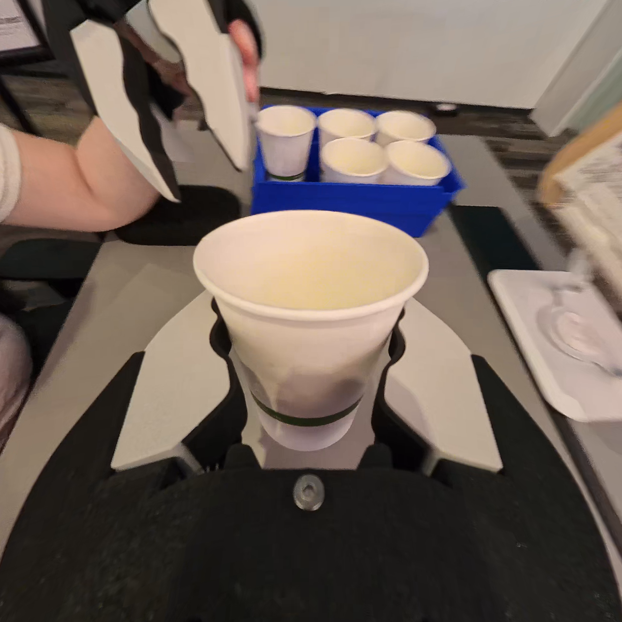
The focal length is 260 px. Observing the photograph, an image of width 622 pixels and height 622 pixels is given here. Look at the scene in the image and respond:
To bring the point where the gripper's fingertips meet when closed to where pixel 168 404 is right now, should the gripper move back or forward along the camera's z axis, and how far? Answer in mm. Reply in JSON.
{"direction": "back", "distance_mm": 75}

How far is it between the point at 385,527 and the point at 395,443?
1.06 inches

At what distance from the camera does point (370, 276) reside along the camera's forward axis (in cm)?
12.3

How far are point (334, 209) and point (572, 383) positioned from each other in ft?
1.256

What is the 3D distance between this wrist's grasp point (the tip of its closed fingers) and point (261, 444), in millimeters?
201

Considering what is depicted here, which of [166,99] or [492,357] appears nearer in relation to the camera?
[166,99]

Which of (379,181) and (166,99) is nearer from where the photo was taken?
(166,99)

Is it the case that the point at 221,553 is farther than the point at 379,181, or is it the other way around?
the point at 379,181

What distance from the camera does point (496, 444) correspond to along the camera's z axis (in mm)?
61

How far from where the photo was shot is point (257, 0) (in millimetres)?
1890

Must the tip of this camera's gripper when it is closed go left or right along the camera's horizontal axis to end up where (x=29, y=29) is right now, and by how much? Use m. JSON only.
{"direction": "left", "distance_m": 0.574}

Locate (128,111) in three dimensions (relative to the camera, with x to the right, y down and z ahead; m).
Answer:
(-0.098, -0.107, 0.140)

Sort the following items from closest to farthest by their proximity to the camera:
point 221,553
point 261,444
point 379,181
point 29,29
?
point 221,553 < point 261,444 < point 379,181 < point 29,29

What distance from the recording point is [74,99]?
200.2 centimetres

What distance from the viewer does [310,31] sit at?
204.3 centimetres

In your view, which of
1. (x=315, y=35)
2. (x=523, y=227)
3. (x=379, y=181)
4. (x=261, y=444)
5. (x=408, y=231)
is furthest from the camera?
(x=315, y=35)

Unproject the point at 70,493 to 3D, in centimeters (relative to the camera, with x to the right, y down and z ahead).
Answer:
(-4.7, 3.6, 5.1)

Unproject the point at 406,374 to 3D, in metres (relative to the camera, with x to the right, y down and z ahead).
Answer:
(0.029, 0.019, 0.079)

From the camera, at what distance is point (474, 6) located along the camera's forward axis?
6.538ft

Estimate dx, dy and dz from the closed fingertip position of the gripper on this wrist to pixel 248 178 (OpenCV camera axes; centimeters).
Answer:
(-11.8, -24.3, 35.3)

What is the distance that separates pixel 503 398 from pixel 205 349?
90mm

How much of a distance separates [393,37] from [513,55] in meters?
1.097

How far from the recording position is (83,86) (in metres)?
0.141

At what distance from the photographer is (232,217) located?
0.413 m

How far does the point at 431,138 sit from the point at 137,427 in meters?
0.528

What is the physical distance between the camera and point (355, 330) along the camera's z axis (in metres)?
0.081

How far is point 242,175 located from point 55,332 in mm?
423
